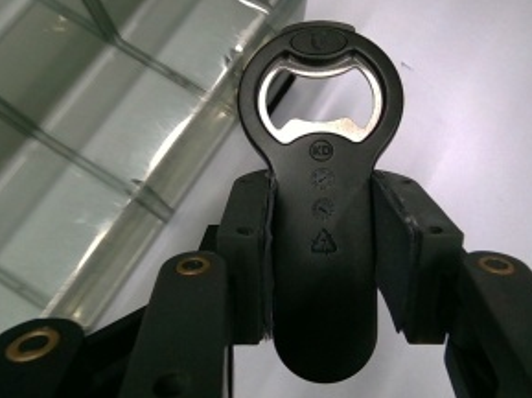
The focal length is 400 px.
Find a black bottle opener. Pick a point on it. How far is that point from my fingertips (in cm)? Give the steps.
Where the fingertips would meet: pixel (333, 213), depth ≈ 11.2 cm
Black bottle opener: pixel (321, 155), depth ≈ 9.2 cm
Ahead = object depth − fingertip depth = 9.2 − 11.2 = -2.0 cm
Right of the fingertips ≈ -0.5 cm
Down from the fingertips ≈ -1.4 cm
Straight-line distance = √(ahead² + right² + down²) = √((-2.0)² + (-0.5)² + (-1.4)²) = 2.5 cm
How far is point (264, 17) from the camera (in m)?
0.169
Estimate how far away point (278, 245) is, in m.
0.090
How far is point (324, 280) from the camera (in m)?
0.090
